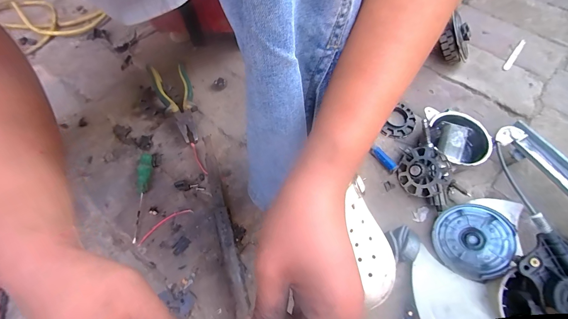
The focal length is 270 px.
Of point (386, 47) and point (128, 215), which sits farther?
point (128, 215)

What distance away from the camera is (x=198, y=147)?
1.601 ft

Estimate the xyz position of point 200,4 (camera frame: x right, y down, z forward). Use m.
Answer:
(-0.157, -0.289, 0.506)

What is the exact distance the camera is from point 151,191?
0.451 m

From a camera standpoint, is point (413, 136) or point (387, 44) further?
point (413, 136)

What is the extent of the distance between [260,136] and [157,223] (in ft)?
0.975

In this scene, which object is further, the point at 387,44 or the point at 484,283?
the point at 484,283

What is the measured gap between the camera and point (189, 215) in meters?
0.434

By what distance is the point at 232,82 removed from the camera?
559mm

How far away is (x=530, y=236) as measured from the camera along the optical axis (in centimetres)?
40.7

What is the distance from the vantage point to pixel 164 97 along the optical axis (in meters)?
0.514

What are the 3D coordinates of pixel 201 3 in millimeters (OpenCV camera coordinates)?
(-153, -290, 504)

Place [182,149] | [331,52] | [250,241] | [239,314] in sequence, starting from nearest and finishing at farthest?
[331,52] < [239,314] < [250,241] < [182,149]

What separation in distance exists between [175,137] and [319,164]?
39.9 cm

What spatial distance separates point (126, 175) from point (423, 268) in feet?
1.632

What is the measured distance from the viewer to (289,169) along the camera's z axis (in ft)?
0.830

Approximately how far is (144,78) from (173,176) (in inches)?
9.38

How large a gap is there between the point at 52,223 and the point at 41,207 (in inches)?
0.58

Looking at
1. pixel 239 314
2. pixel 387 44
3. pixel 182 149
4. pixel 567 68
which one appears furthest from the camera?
pixel 567 68

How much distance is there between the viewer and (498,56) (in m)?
0.579

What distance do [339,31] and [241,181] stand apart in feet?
1.043

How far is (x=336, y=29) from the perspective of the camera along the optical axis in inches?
7.75

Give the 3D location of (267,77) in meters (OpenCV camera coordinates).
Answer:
(-0.011, -0.055, 0.180)
